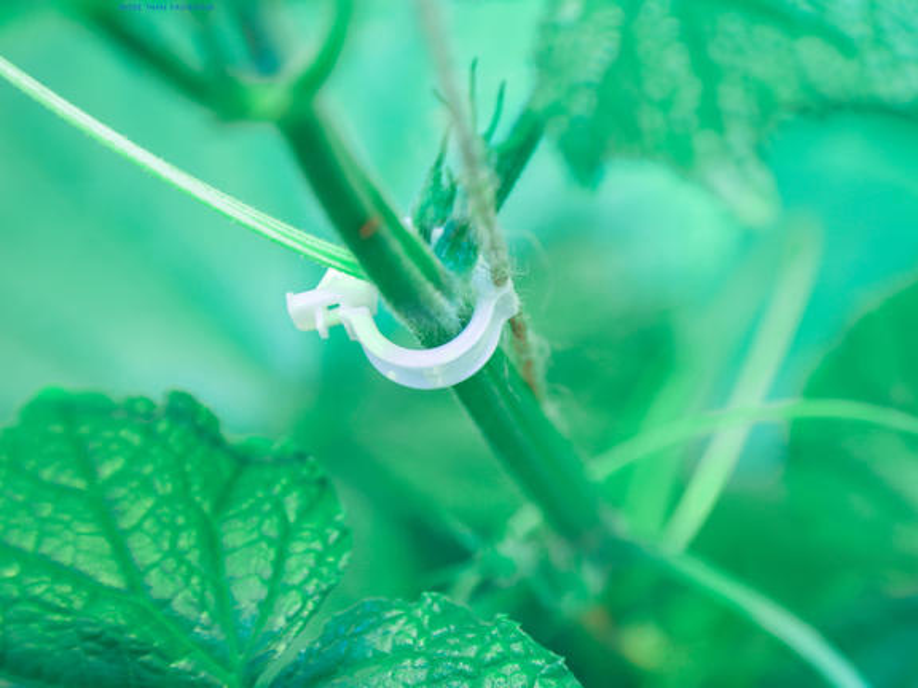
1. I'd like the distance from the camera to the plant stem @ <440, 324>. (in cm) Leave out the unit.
19.9
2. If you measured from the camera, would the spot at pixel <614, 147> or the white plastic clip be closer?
white plastic clip
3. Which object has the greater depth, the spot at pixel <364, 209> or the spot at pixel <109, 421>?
spot at pixel <109, 421>
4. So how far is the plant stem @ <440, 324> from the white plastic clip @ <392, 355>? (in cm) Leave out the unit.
0.9
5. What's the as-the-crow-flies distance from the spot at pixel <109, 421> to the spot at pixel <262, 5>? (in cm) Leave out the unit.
8.1
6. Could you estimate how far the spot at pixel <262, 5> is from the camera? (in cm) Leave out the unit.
15.7
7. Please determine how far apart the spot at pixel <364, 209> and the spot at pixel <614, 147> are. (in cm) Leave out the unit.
7.8
